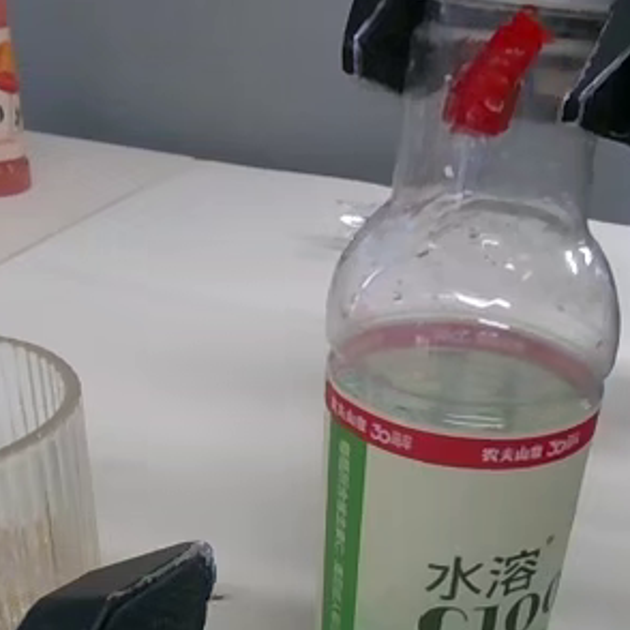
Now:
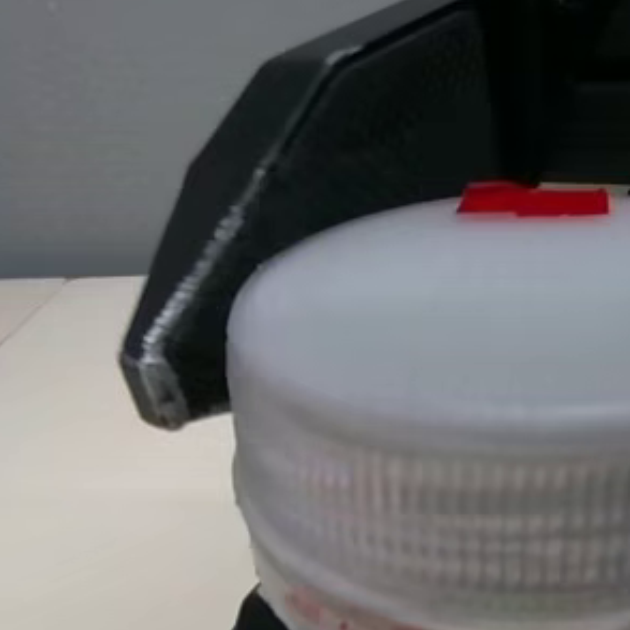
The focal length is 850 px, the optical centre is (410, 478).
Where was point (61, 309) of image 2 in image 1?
[188, 177]
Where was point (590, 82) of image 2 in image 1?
out of view
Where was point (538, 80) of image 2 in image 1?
out of view
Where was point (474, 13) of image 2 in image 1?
out of view
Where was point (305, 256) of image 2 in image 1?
out of view
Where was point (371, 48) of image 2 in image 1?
out of view
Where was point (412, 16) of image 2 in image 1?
out of view
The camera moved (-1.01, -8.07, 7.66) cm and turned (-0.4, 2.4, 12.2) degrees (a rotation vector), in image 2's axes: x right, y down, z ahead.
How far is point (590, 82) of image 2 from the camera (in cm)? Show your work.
Match in image 1: out of view, so can't triangulate
Estimated depth: about 9.5 cm
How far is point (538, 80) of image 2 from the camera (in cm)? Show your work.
Match in image 1: out of view, so can't triangulate
Estimated depth: about 9.5 cm
